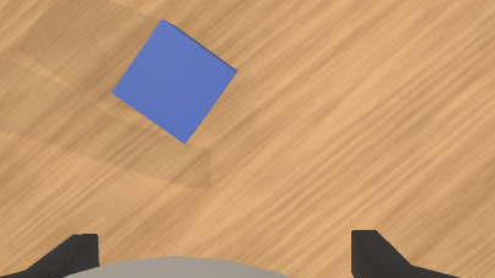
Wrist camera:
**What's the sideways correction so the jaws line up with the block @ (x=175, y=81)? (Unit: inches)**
0.7 inches left.

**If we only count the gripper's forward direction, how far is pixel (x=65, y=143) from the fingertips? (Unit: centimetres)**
~4.1 centimetres.

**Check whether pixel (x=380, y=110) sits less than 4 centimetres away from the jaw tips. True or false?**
False.

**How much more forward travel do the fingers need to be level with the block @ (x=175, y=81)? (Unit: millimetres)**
~10 millimetres.

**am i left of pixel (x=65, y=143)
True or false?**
False.

